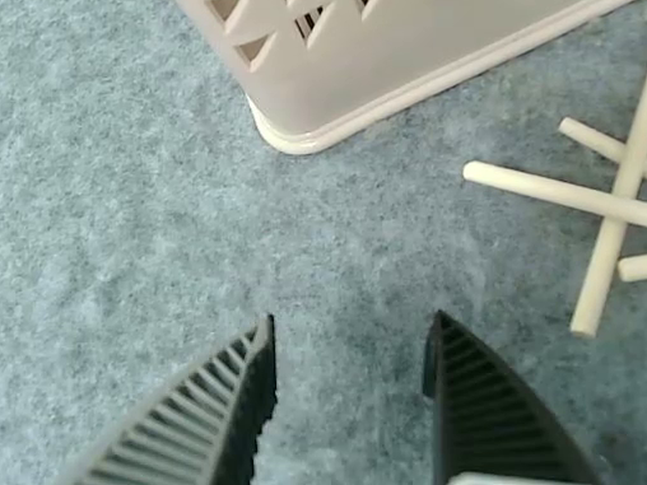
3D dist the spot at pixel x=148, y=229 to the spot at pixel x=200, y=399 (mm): 99
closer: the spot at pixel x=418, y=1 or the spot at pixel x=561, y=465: spot at pixel x=561, y=465
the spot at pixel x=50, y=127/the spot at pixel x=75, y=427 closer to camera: spot at pixel x=75, y=427
